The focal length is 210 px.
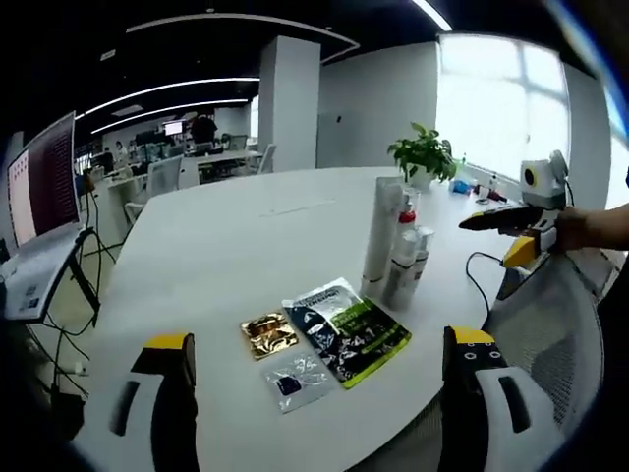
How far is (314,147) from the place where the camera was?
3.107 metres

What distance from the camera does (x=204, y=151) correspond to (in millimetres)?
2533

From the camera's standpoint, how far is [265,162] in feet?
6.315

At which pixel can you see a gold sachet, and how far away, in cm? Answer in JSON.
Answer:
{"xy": [270, 334], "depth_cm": 24.8}

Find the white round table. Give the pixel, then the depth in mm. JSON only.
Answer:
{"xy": [245, 247], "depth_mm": 441}

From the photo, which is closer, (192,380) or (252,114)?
(192,380)

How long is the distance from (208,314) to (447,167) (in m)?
1.175

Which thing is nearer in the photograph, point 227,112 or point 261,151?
point 261,151

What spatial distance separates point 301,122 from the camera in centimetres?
278.5

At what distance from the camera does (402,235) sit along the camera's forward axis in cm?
25.3

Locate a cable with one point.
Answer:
(476,283)

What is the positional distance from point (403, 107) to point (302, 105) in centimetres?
147.4

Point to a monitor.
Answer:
[44, 187]

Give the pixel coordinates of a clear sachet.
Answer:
(295,379)

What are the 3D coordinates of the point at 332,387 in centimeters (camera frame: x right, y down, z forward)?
(1.6, 16.9, 18.5)

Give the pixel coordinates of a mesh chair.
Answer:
[550,324]

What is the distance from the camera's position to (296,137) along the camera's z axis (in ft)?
9.376

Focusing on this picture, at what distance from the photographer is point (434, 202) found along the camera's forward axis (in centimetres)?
82.4

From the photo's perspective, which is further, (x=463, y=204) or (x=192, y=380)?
(x=463, y=204)

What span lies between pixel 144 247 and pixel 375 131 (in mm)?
3159

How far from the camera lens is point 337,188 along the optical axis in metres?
0.897

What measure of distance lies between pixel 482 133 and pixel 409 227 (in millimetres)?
2440

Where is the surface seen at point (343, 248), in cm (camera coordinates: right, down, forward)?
(5.4, 2.7, 44.9)
